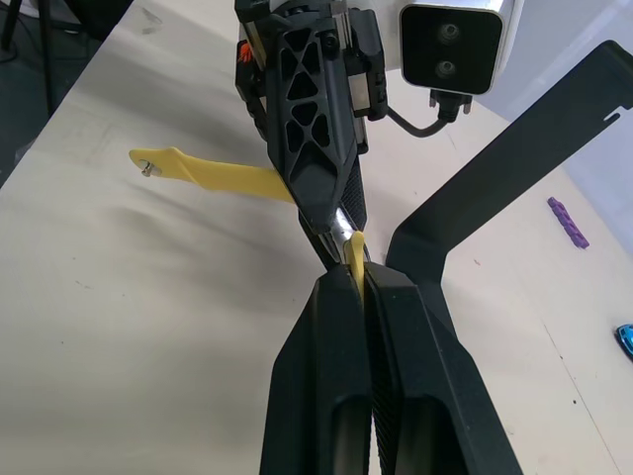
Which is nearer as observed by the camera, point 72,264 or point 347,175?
point 347,175

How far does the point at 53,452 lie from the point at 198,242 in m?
0.102

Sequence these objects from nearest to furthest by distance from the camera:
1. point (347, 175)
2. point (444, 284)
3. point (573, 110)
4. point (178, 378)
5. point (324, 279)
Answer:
point (324, 279)
point (347, 175)
point (178, 378)
point (573, 110)
point (444, 284)

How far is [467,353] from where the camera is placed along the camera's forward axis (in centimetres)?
6.8

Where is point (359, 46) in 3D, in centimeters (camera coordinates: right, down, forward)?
(1.6, -7.1, 14.3)

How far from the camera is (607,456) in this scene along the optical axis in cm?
27.0

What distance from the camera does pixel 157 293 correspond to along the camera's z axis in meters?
0.169

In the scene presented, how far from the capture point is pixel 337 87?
128 mm

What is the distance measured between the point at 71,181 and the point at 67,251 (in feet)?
0.133

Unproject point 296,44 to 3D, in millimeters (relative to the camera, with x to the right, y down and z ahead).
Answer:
(-7, -67, 132)

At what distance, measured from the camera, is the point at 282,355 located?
0.235 ft

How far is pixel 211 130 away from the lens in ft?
0.849

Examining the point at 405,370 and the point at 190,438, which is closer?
the point at 405,370

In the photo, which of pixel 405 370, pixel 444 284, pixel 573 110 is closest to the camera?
pixel 405 370

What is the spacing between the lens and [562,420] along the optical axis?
0.267 metres

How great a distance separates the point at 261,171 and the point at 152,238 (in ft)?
0.262

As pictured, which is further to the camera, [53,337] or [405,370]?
[53,337]

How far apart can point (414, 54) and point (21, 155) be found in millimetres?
181

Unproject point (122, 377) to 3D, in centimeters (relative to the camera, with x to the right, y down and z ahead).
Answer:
(-7.0, 5.0, 14.2)

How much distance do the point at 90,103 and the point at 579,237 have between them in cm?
59.7

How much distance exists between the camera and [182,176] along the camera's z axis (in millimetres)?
155

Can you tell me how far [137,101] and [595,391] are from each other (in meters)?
0.406

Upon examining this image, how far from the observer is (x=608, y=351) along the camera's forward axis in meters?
0.378
